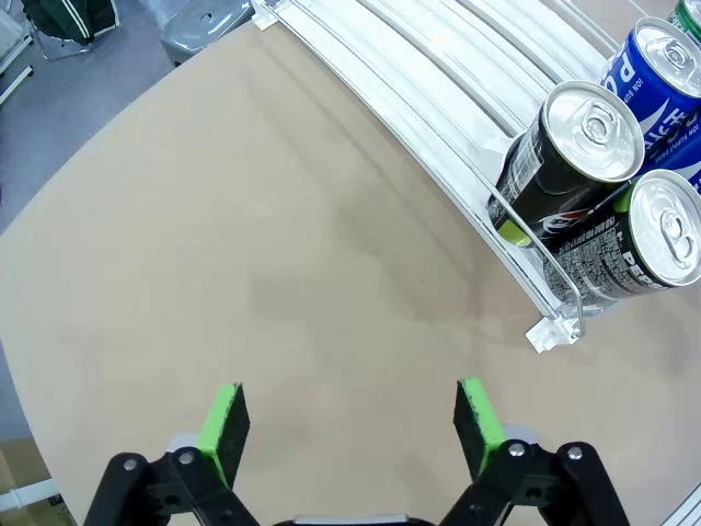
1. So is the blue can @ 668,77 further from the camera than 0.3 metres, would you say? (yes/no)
No.
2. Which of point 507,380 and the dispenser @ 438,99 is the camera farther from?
That's the dispenser @ 438,99.
